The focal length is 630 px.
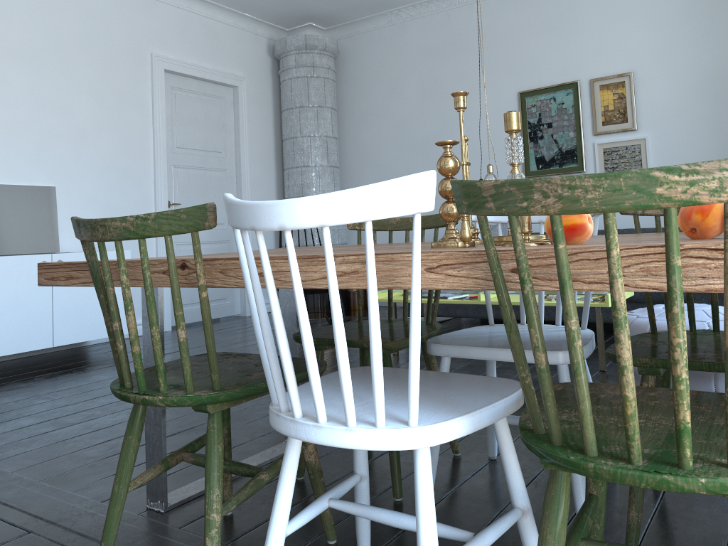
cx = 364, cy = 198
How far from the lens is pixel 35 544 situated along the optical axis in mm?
1604

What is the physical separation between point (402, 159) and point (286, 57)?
1653 mm

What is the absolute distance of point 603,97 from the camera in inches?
214

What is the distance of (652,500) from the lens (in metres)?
1.69

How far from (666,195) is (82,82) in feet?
16.8

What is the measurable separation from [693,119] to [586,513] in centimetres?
470

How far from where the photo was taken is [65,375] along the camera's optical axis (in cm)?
375

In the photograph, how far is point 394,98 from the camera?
6635mm

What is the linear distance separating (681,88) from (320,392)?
16.4 feet

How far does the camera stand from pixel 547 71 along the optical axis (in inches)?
225

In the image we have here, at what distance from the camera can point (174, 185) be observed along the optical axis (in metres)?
5.79

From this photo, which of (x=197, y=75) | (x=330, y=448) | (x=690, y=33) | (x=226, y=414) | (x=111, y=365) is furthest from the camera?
(x=197, y=75)

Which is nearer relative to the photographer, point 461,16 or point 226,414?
point 226,414

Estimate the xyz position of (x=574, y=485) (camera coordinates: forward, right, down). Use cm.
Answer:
(152, 51, 70)

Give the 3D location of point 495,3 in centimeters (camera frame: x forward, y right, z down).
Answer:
(602, 126, -187)

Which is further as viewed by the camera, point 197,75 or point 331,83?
point 331,83

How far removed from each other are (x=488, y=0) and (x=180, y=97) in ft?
10.2

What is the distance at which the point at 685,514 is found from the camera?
160 cm

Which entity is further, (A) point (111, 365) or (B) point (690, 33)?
(B) point (690, 33)

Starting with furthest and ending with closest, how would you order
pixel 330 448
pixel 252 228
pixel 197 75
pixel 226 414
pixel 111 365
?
pixel 197 75
pixel 111 365
pixel 330 448
pixel 226 414
pixel 252 228

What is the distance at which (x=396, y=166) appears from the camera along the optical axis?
6607 millimetres

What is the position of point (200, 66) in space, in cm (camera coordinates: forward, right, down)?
(604, -157, -127)

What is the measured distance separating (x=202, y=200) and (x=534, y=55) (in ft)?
11.2
